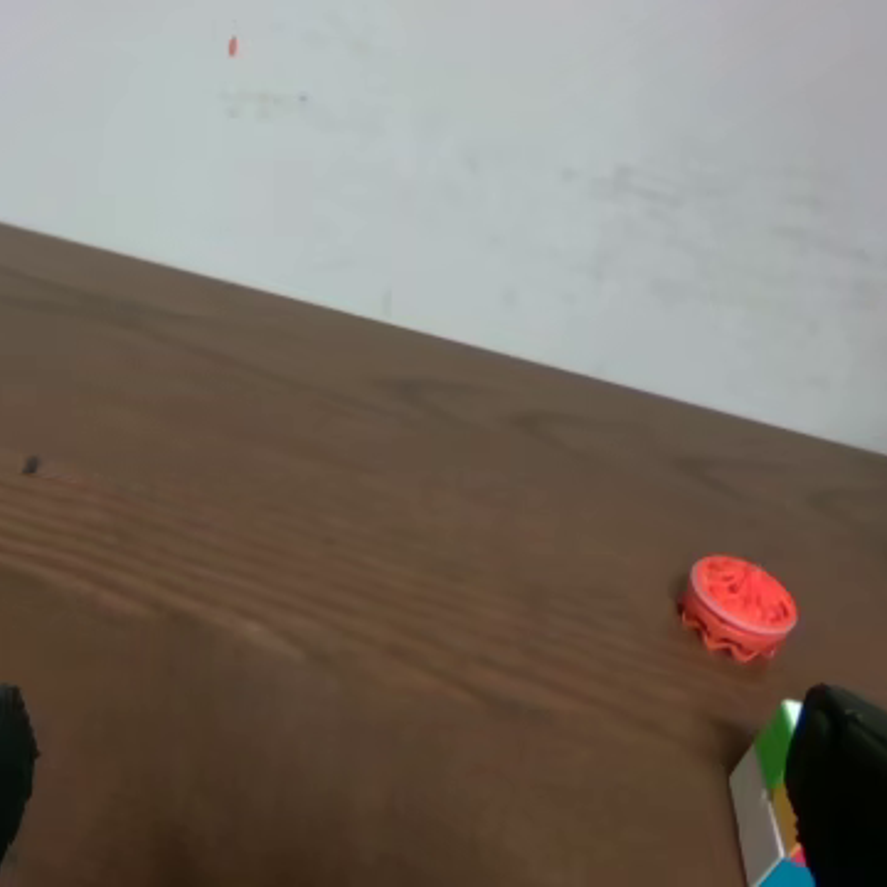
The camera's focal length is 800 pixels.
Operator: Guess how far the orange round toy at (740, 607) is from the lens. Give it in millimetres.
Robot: About 377 mm from the camera.
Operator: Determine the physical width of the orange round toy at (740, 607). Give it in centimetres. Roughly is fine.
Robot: It measures about 5 cm.
